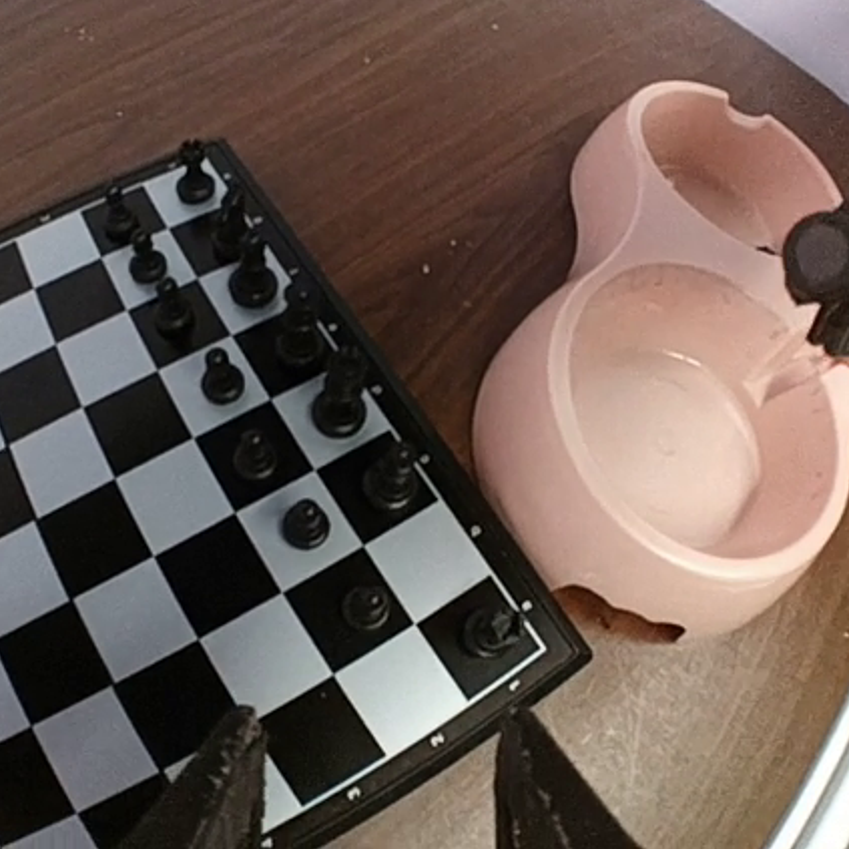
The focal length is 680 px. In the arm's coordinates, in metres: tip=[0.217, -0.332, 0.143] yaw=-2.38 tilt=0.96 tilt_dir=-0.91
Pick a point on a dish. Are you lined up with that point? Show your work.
Dish: at (599, 552)
Spot straight below the gripper: (333, 742)
Offset right in the image ≈ 0.084 m
Offset up in the image ≈ 0.058 m
Image right, in the arm's axes = (cos(yaw), sin(yaw)) = (cos(-2.38), sin(-2.38)) = (-0.724, -0.690)
Image up, in the arm's axes = (-sin(yaw), cos(yaw)) = (0.690, -0.724)
Move = offset right · image right + offset up · image up = 0.084 · (-0.724, -0.690) + 0.058 · (0.690, -0.724) = (-0.021, -0.100) m
New position = tip + move = (0.217, -0.332) + (-0.021, -0.100) = (0.196, -0.432) m
Length of the move = √((-0.021)² + (-0.100)²) = 0.102 m
Lined up (within 0.02 m)? 0.102 ≥ 0.02, so no
